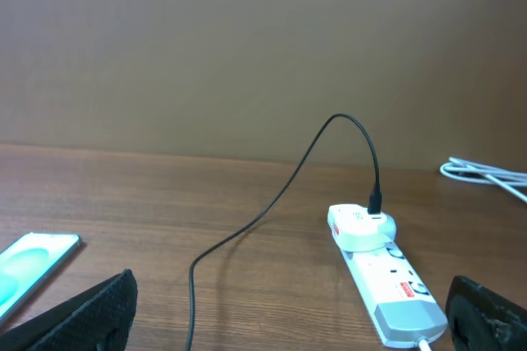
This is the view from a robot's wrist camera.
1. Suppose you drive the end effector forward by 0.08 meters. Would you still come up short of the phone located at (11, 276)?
Yes.
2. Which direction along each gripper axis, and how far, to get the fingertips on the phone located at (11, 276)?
Left 11.1 inches; down 6.2 inches; forward 6.8 inches.
